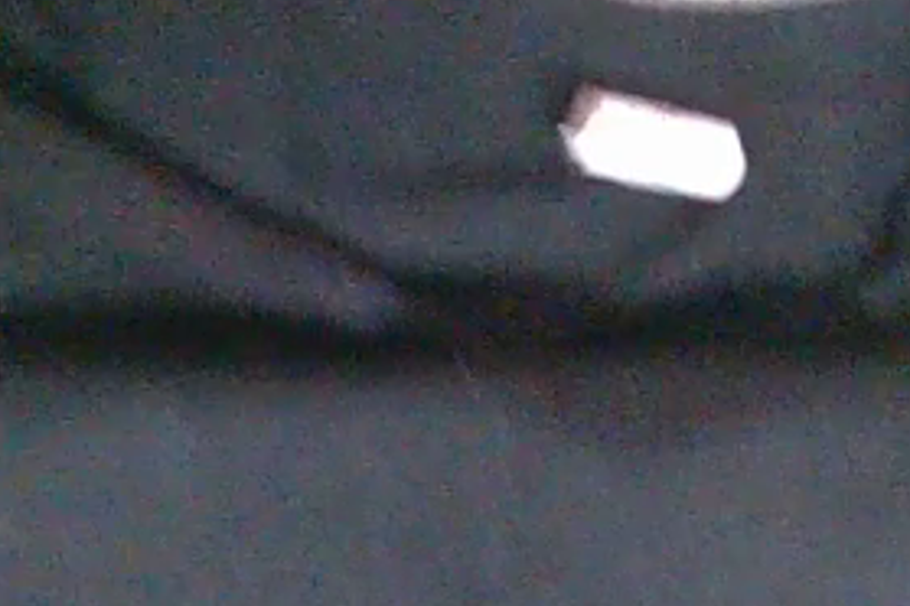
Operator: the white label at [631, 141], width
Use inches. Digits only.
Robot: 0.6
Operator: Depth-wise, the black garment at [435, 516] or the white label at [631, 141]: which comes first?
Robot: black garment
